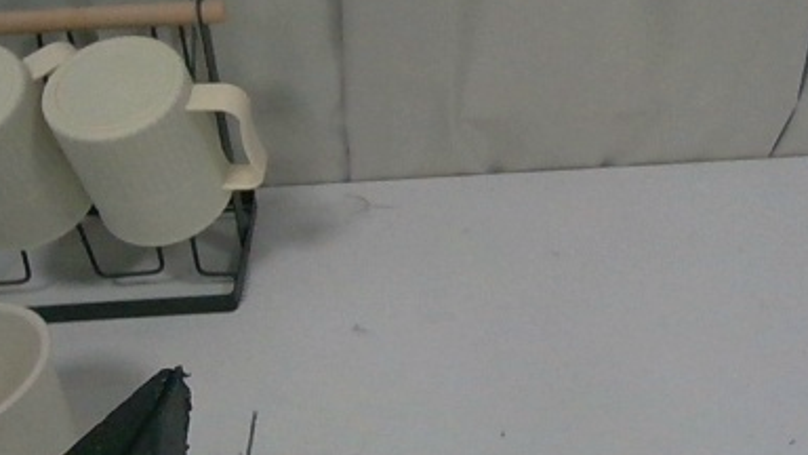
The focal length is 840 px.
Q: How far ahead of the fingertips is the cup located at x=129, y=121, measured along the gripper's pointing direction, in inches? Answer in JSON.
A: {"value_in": 12.0}
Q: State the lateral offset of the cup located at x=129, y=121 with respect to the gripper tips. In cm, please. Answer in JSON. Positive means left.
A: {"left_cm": 15.9}
